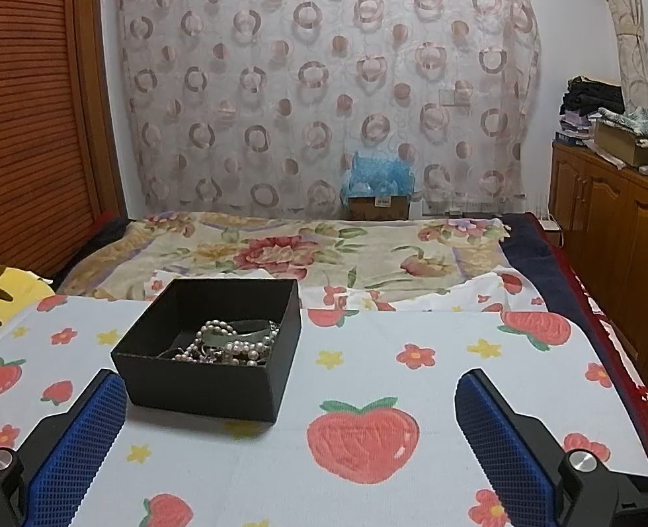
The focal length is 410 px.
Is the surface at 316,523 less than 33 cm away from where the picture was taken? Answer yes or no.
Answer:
yes
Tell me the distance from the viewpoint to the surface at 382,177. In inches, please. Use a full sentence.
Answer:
From the viewpoint of this photo, the surface at 382,177 is 81.4 in away.
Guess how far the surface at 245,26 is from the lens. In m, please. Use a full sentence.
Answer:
Looking through the camera, the surface at 245,26 is about 1.861 m away.
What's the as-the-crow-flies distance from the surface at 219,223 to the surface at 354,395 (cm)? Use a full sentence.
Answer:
The segment joining the surface at 219,223 and the surface at 354,395 has a length of 128.0 cm.
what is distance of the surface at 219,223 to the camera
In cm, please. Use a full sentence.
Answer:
The surface at 219,223 sits 149.6 cm from the camera.
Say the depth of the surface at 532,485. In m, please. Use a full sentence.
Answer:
The depth of the surface at 532,485 is 0.064 m.
